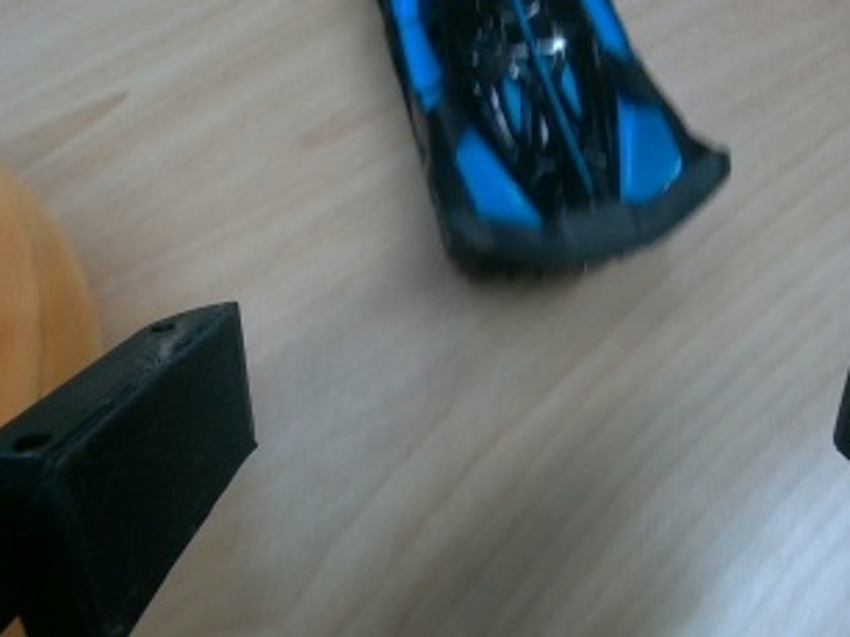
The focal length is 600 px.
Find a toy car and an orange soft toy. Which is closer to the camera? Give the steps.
Toy car: pixel (571, 170), depth ≈ 14.3 cm
Orange soft toy: pixel (1, 336), depth ≈ 10.0 cm
Compare the depths: 10.0 < 14.3
Closer: orange soft toy
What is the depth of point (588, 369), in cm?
15.3
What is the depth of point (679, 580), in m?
0.134
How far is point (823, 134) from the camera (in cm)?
18.1
